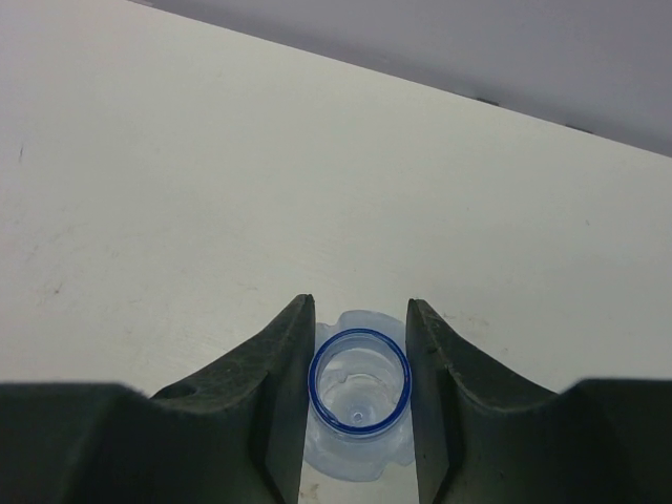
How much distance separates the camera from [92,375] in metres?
0.327

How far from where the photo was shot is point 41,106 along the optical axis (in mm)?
419

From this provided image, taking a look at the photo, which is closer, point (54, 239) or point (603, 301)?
point (603, 301)

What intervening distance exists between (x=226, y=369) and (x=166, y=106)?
0.382 m

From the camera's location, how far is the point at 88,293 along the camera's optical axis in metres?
0.350

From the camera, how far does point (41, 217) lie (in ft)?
1.232

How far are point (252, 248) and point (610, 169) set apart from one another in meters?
0.311

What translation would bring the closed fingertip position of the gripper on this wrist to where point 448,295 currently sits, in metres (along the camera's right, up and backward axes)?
(0.078, -0.015, -0.190)

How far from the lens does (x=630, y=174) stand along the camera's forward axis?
0.374 meters

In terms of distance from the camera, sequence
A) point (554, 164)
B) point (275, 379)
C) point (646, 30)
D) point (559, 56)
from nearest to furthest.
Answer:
1. point (275, 379)
2. point (646, 30)
3. point (559, 56)
4. point (554, 164)

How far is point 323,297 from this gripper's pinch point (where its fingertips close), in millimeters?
195

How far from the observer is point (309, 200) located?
37.5 cm

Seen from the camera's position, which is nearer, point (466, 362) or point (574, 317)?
point (466, 362)

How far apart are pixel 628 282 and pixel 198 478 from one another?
1.223 feet

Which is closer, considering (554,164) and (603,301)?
(603,301)

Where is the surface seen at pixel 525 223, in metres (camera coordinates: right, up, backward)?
(0.155, 0.024, -0.360)

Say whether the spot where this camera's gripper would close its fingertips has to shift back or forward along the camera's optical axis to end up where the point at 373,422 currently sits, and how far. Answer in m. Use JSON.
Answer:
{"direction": "forward", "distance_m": 0.043}

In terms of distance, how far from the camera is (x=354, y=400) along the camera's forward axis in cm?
19.4

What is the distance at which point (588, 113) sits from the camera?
387mm

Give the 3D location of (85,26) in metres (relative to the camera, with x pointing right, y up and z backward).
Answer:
(-0.241, 0.218, -0.455)

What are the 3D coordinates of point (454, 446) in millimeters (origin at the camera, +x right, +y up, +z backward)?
(18, -30, -70)

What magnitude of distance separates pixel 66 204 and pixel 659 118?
19.47 inches

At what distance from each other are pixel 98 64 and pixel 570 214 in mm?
444

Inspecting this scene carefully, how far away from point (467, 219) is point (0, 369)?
0.357m

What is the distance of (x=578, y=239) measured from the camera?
0.353 m

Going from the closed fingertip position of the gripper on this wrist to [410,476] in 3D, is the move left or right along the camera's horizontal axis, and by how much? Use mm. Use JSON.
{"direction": "right", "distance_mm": 40}

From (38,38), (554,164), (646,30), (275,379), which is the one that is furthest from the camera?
(38,38)
